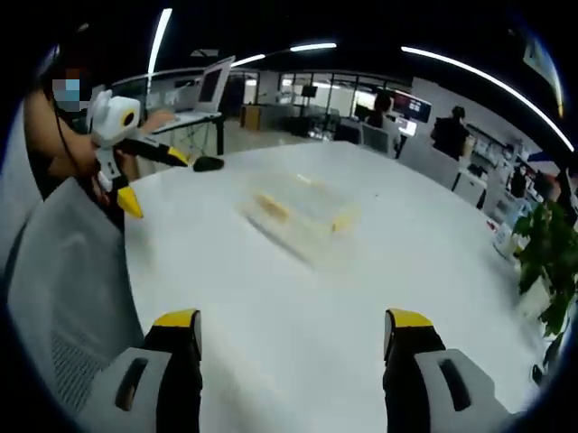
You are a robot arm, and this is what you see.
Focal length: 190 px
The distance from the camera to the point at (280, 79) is 4.767 metres.
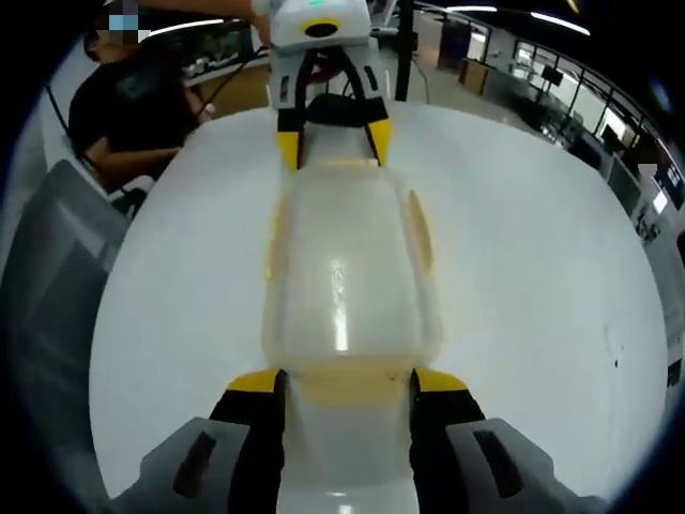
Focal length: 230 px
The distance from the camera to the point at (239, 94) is 1.073 metres.
